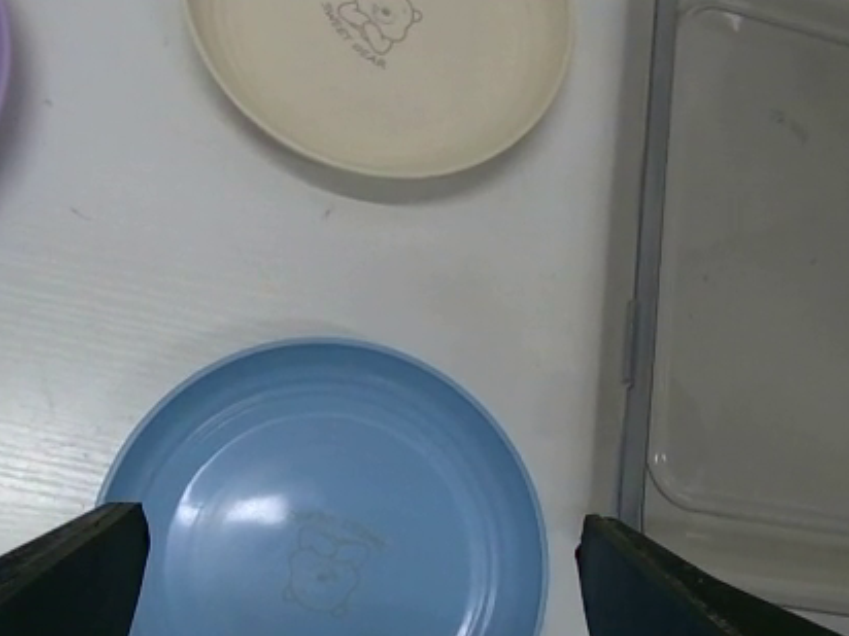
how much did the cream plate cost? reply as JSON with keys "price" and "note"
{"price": null, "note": "can't tell the price from a photo"}
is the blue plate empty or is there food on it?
The blue plate is empty.
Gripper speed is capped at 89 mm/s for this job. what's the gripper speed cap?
89 mm/s
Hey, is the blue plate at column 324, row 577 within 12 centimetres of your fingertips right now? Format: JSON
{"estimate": false}
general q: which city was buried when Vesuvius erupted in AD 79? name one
Pompeii was buried by the eruption of Vesuvius in AD 79.
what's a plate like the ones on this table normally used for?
It's normally used for serving or holding food.
